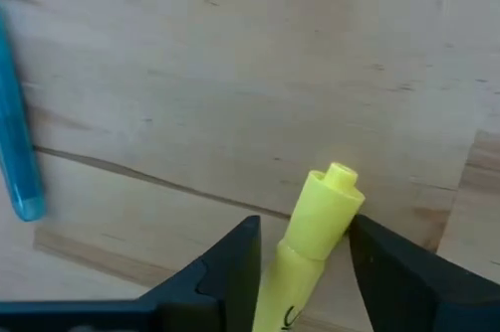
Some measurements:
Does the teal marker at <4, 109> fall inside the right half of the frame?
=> No.
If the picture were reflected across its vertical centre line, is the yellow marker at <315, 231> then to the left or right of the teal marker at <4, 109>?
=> Left.
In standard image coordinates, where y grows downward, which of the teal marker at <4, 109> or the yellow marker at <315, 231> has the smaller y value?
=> The teal marker.
